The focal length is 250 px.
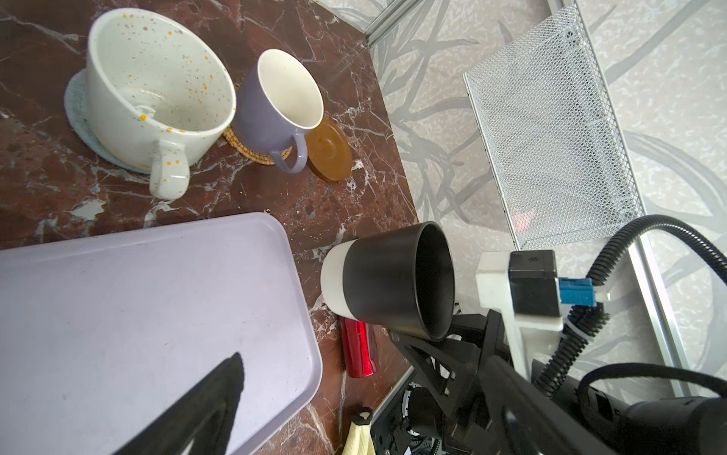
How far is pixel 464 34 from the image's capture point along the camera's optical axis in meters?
0.59

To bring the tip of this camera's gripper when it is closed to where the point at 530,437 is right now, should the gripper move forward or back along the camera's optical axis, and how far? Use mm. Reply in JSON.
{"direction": "back", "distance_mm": 24}

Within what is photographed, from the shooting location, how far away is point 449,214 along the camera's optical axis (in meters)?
0.67

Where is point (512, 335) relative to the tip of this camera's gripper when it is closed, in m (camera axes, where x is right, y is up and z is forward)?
(0.099, -0.016, 0.073)

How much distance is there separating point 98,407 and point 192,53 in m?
0.27

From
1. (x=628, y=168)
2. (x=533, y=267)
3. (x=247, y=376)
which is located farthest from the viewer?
(x=628, y=168)

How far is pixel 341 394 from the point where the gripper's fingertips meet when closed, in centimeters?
31.1

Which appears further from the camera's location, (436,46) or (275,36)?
(436,46)

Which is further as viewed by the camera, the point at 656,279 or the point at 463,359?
the point at 656,279

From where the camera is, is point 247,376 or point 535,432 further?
point 247,376

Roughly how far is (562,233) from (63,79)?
733mm

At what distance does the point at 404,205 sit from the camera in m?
0.61

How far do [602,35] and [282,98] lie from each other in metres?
0.57

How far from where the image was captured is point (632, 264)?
0.46 m

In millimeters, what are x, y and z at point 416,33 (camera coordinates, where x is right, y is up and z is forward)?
(138, 459, 649)

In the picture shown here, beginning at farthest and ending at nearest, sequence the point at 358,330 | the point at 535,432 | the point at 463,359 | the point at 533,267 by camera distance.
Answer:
the point at 358,330 → the point at 463,359 → the point at 533,267 → the point at 535,432

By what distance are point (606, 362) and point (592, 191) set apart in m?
0.33

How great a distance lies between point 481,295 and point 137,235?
0.940 feet

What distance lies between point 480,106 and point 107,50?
51.4 cm

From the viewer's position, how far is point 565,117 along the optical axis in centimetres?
48.6

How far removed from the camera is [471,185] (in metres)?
0.63

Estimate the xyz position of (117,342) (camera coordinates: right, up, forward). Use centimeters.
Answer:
(-19.9, -8.7, 20.6)

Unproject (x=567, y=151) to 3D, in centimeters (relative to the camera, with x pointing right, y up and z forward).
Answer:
(39.7, 13.6, 49.3)

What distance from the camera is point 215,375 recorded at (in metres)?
0.08

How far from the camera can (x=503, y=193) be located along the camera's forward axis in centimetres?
48.3

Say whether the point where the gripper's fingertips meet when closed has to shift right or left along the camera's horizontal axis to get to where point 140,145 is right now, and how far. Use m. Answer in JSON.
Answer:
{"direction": "left", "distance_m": 0.169}

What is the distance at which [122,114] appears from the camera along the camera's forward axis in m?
0.17
